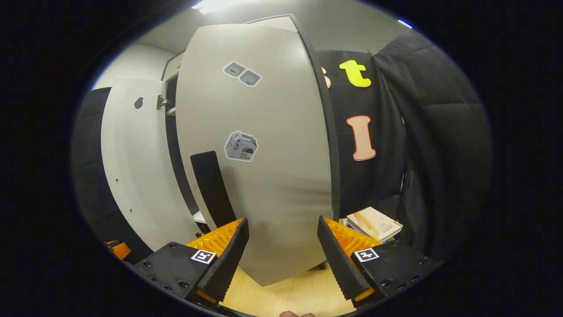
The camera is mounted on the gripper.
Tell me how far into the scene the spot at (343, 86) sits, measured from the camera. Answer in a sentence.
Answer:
It's roughly 710 mm from the lens.
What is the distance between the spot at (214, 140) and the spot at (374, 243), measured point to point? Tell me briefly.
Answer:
Roughly 254 mm in a straight line.
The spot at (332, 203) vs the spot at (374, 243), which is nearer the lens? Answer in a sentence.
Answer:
Pretty sure it's the spot at (374, 243).
